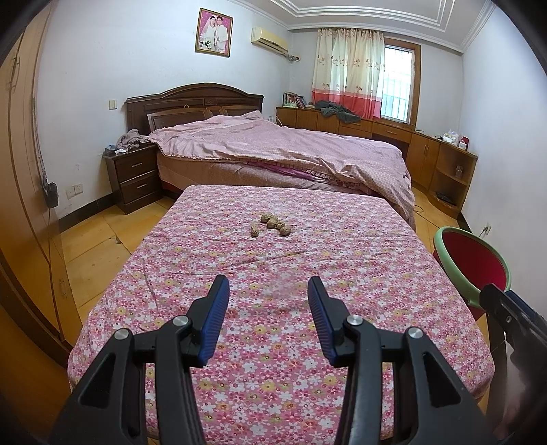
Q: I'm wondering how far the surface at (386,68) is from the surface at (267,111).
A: About 2.21 m
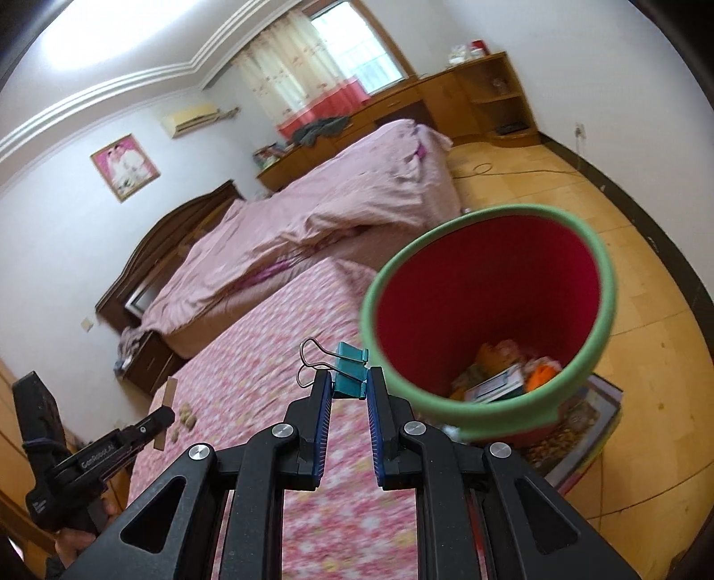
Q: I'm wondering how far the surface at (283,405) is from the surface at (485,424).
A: About 0.21 m
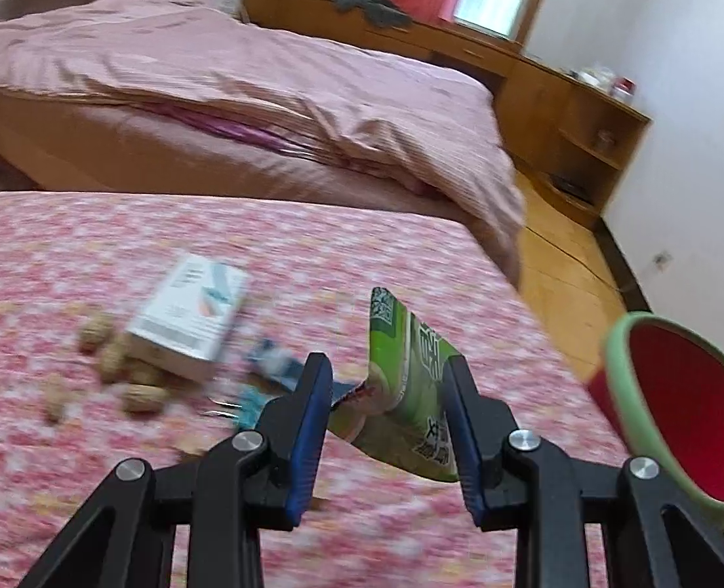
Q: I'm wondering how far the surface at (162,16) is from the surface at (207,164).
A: About 1.49 m
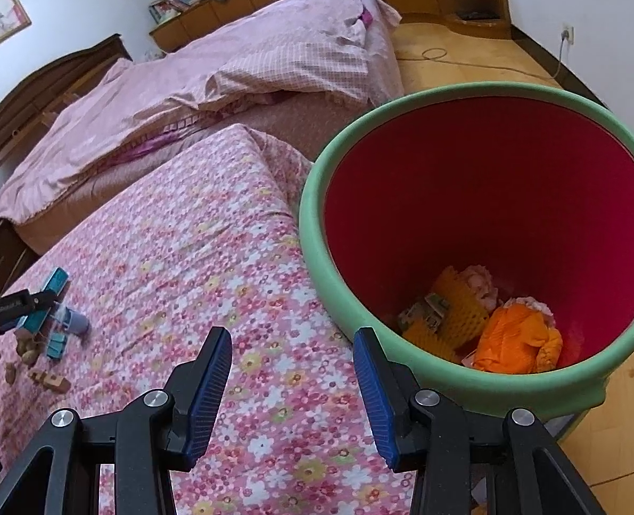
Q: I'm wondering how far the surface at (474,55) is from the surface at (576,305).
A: About 1.88 m
